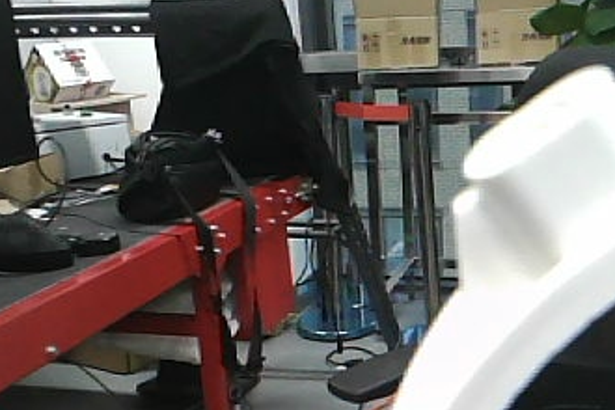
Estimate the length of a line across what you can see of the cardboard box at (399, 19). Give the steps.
Real span ≈ 25.7 cm
Edges: (356, 19), (438, 19)
Span in pixels = 438 - 356 = 82 px
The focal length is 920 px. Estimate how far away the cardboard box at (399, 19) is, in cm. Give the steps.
Distance from the camera = focal length · real span / span in pixels = 920 · 25.7 / 82 = 288.3 cm
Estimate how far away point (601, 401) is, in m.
1.500
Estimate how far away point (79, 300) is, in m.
1.513
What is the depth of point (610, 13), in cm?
260.3
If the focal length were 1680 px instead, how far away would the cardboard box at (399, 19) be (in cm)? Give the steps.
Distance from the camera = focal length · real span / span in pixels = 1680 · 25.7 / 82 = 526.5 cm
